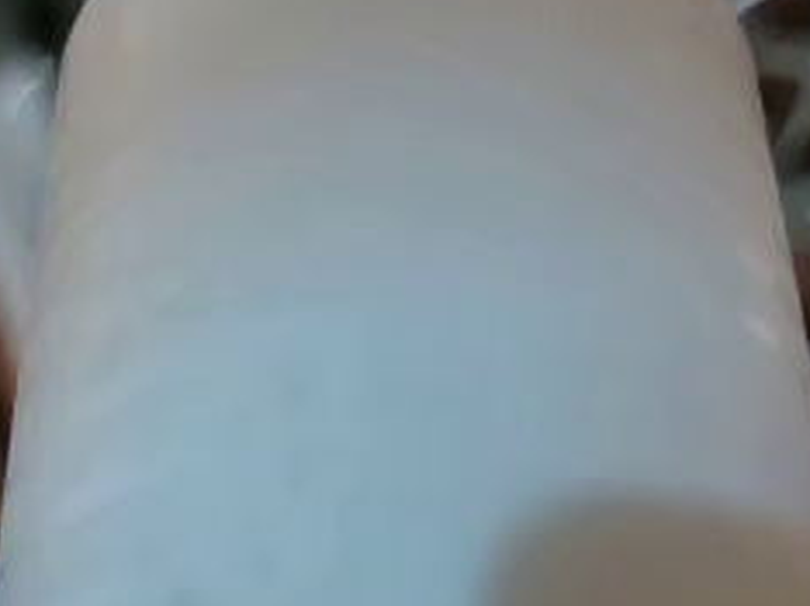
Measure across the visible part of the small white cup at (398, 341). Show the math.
Actual size: about 6.0 cm
Edge pixels: (29, 341), (804, 341)
Size in the image = 804 - 29 = 775 px
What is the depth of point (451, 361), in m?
0.071
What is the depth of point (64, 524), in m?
0.074
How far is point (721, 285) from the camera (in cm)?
8.2
